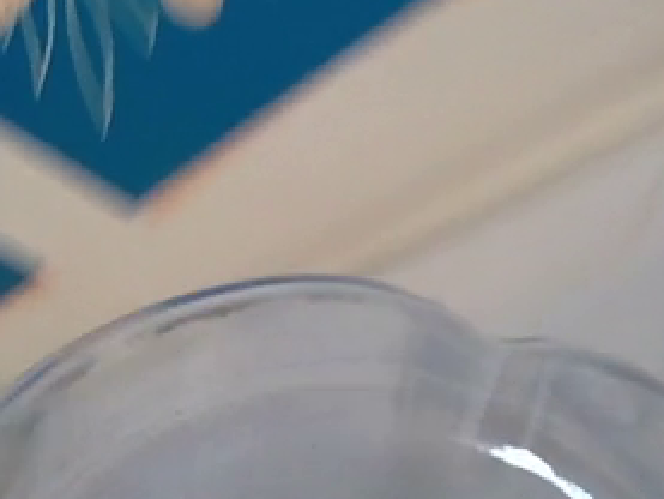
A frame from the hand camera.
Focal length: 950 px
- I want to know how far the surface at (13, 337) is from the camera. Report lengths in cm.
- about 83.2 cm
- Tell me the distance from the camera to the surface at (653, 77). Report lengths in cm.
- about 51.2 cm
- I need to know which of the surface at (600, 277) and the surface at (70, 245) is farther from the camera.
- the surface at (70, 245)
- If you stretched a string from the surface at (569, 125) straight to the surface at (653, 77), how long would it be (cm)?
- about 5.5 cm
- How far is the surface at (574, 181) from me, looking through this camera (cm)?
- about 54.3 cm
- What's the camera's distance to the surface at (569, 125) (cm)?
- about 54.8 cm
